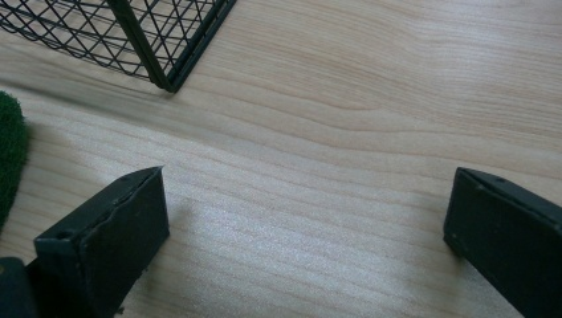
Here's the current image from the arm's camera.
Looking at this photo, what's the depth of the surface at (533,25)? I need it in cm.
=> 13.8 cm.
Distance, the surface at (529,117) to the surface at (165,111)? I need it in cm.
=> 14.8 cm.
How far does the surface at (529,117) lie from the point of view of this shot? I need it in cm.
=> 11.5 cm.
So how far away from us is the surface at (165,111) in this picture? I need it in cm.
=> 11.8 cm.
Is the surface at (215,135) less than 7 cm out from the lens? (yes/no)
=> No.
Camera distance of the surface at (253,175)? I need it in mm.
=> 105 mm.
